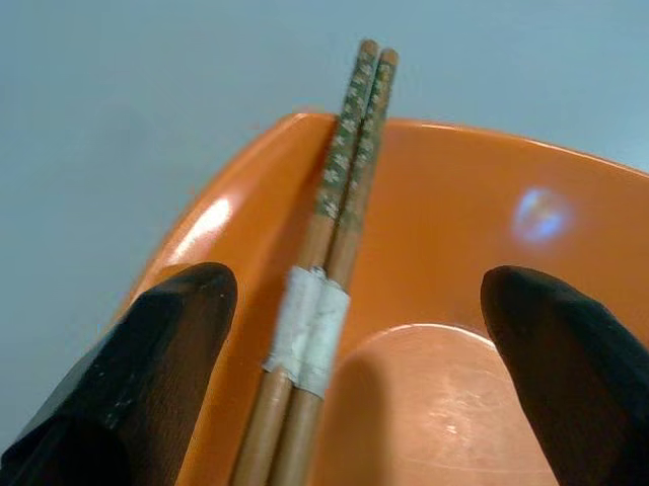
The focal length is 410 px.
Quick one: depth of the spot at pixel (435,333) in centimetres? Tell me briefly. Estimated at 13.9 cm.
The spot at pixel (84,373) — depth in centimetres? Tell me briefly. 6.0 cm.
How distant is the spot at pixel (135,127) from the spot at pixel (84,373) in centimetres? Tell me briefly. Close to 15.7 cm.
